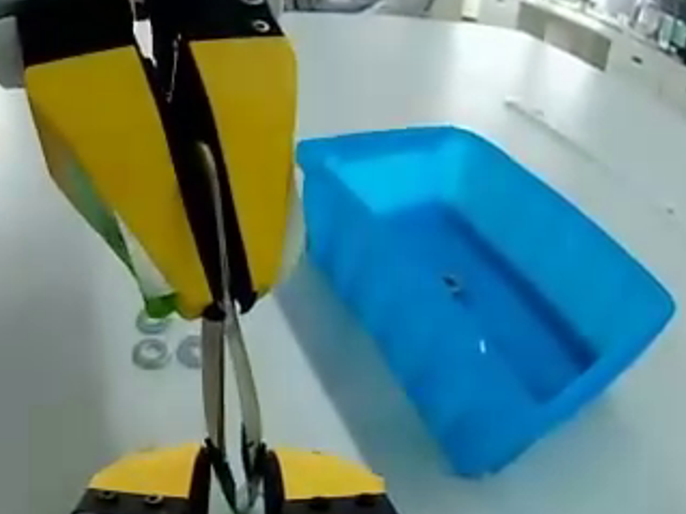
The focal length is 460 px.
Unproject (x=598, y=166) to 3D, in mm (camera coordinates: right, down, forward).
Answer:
(267, -86, 407)

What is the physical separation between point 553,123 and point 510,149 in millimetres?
141

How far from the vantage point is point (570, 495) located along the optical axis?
5.90 inches

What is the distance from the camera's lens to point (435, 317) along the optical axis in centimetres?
15.3

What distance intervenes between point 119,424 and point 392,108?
364 millimetres

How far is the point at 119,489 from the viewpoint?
73 mm

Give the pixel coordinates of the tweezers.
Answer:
(218, 364)

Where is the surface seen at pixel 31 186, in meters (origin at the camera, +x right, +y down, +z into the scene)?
(-0.200, -0.046, 0.242)

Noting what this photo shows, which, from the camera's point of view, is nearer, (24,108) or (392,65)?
(24,108)

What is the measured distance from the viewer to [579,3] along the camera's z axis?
422.3cm

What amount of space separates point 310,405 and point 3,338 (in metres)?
0.136

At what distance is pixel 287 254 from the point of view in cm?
7.6

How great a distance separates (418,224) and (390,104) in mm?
201

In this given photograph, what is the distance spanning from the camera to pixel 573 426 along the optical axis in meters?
0.176

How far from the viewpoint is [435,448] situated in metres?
0.161

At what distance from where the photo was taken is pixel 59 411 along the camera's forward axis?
0.456ft

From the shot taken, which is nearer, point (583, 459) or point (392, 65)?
point (583, 459)

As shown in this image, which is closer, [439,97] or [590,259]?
[590,259]
